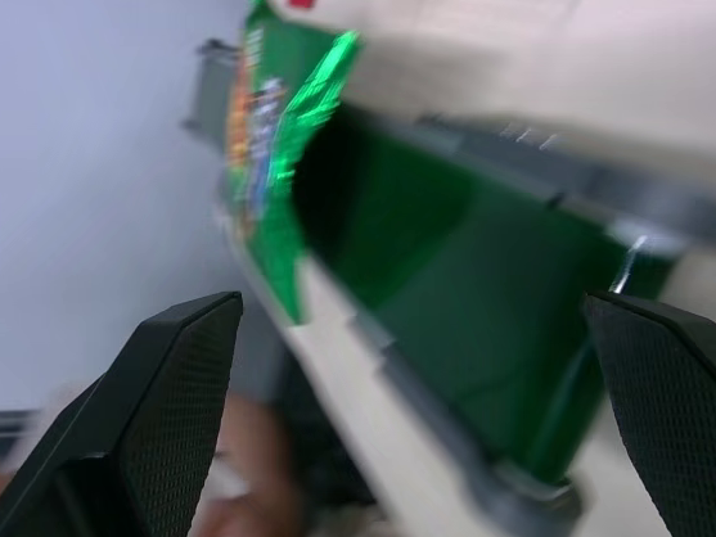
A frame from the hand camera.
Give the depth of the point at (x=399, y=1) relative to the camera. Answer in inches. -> 14.7
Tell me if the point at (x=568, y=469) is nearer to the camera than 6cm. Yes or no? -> No
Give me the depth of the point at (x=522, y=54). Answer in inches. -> 10.3
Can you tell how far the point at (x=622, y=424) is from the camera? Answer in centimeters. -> 8.9
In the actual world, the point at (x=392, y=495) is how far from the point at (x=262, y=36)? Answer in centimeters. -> 29.2
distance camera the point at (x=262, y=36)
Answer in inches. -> 11.4
